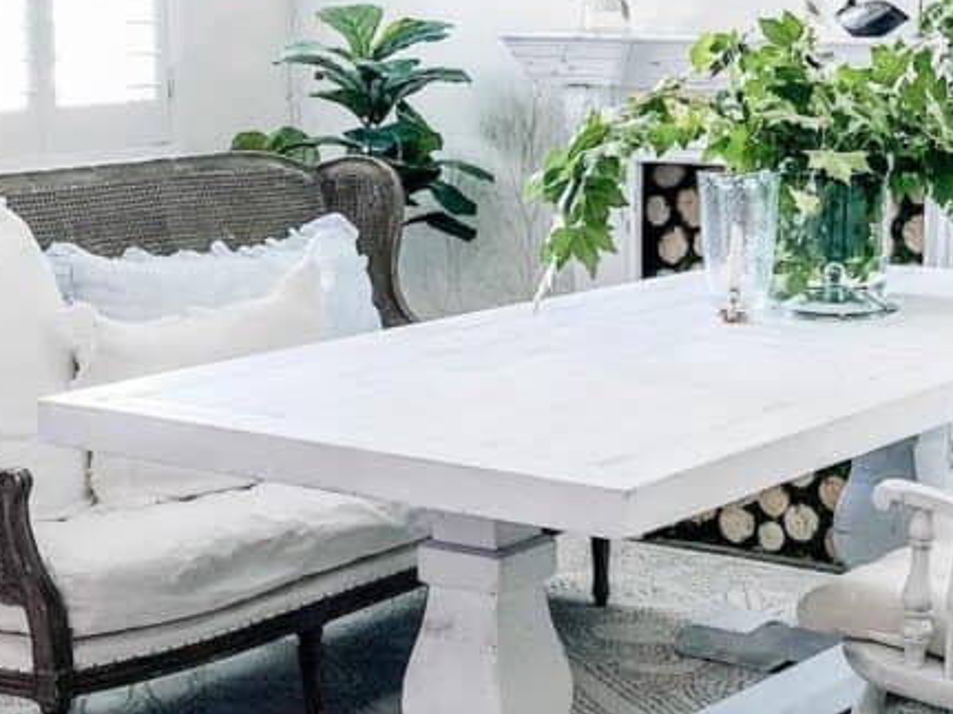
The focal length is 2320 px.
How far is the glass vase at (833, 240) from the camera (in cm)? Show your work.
Edges: (831, 179), (831, 318)
True size ≈ 23.5 cm
Apparent size = 318 - 179 = 139 px
Distance from the camera = focal length * true size / apparent size = 2320 * 23.5 / 139 = 392.2 cm
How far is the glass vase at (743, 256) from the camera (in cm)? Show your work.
Edges: (736, 173), (736, 323)
True size ≈ 25.5 cm
Apparent size = 323 - 173 = 150 px
Distance from the camera = focal length * true size / apparent size = 2320 * 25.5 / 150 = 394.4 cm
